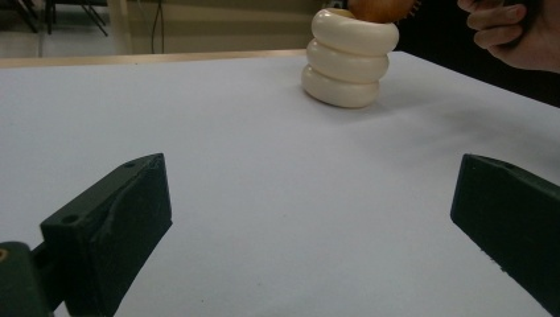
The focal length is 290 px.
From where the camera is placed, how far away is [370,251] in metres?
0.183

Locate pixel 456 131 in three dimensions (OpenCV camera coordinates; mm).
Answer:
(219, -34, 355)

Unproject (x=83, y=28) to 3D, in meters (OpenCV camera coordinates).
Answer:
(-1.919, -1.274, 2.777)

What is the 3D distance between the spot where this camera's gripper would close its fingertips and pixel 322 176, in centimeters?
13.1

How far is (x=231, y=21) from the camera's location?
1600 millimetres

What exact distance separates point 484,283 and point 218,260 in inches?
6.38

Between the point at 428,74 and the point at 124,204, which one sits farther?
the point at 428,74

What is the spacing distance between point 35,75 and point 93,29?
3.157 meters

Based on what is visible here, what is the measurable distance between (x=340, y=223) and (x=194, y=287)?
0.102 m

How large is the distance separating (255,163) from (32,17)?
3615 mm

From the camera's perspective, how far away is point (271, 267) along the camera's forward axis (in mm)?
164

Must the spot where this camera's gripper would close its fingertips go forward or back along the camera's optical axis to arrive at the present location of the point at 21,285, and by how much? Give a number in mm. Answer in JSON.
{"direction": "back", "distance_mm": 66}

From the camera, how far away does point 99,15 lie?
2.934m

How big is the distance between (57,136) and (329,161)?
227mm

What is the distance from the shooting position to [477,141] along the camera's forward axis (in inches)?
13.29

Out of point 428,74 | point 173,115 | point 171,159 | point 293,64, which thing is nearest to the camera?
point 171,159

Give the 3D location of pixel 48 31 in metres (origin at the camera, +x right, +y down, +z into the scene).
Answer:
(-2.127, -1.171, 2.608)

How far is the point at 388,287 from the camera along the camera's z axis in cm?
16.4

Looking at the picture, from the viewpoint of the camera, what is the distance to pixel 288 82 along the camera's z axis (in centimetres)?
40.5

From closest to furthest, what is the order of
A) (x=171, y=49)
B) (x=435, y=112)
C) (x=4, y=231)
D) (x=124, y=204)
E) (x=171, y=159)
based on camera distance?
(x=124, y=204)
(x=4, y=231)
(x=171, y=159)
(x=435, y=112)
(x=171, y=49)

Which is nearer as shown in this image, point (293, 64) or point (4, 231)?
point (4, 231)

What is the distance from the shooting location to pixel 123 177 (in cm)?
7.4

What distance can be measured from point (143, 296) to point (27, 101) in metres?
0.242

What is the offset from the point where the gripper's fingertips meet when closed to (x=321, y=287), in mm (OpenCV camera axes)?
(13, 69, 46)

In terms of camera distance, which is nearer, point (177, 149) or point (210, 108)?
point (177, 149)

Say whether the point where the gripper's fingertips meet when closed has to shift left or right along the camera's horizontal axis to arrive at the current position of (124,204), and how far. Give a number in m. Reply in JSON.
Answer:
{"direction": "left", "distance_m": 0.047}

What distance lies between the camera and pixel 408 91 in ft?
1.476
